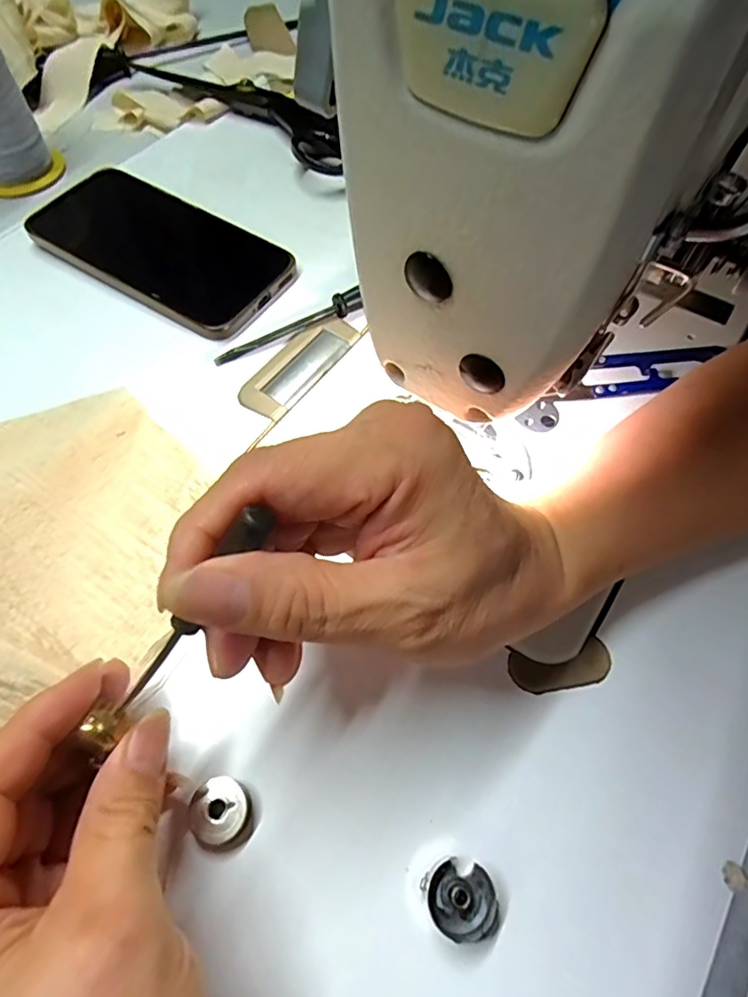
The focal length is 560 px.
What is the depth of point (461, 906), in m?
0.178
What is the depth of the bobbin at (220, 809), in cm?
19.6
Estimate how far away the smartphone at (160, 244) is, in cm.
34.1
